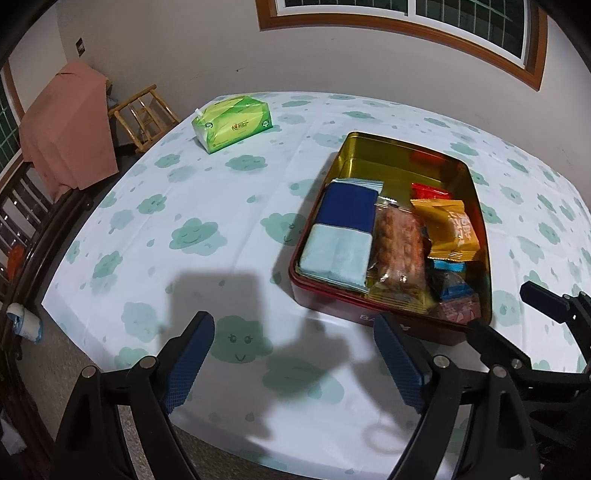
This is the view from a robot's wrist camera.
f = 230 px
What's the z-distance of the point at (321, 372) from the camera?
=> Approx. 6.5 in.
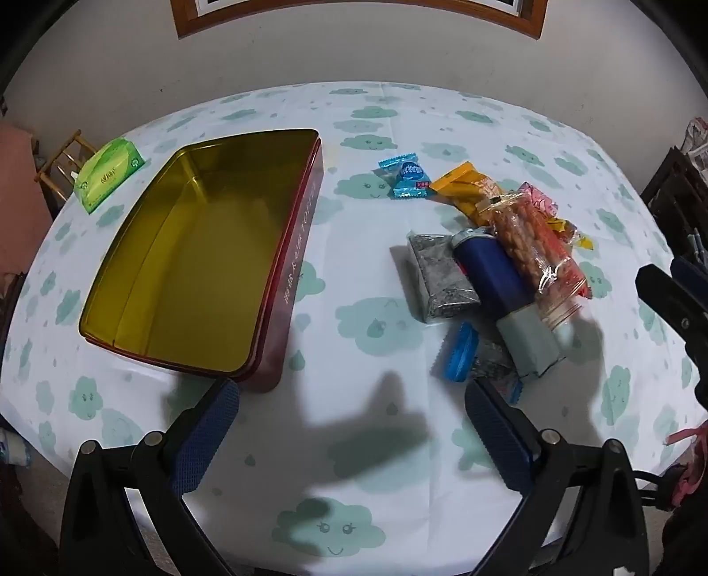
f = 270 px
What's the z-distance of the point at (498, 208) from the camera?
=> Approx. 7.5 in.
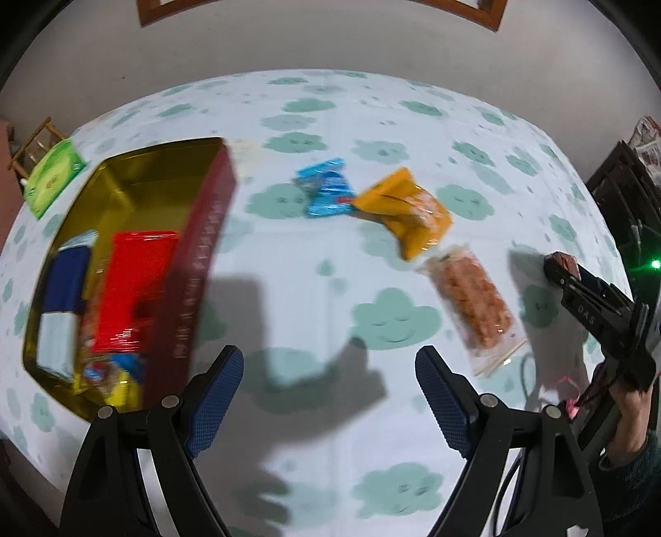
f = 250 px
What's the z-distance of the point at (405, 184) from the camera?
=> Approx. 7.7 in.
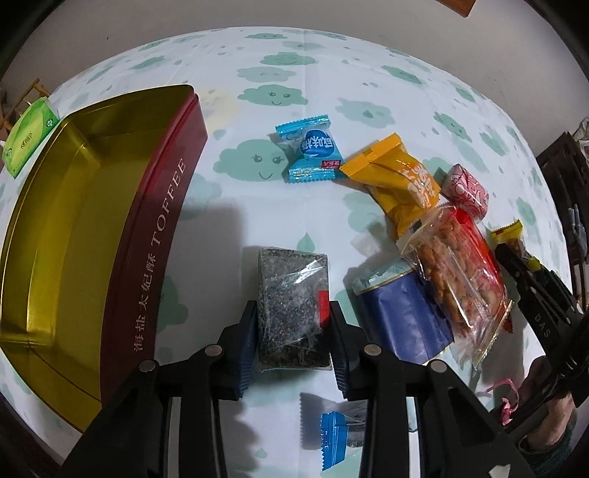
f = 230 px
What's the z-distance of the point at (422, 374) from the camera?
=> Approx. 2.5 in.
